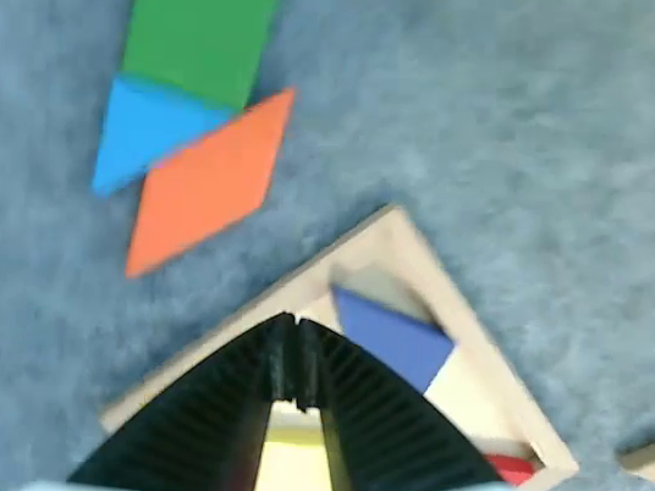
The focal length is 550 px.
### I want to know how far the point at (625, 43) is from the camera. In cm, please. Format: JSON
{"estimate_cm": 16.7}

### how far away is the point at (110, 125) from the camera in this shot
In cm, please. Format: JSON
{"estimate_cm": 15.8}

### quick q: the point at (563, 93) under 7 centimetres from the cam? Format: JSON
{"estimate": false}

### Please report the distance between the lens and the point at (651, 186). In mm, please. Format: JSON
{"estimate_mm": 182}

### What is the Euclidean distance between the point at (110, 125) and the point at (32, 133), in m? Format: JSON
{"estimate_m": 0.027}

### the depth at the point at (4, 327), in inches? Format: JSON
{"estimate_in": 7.2}

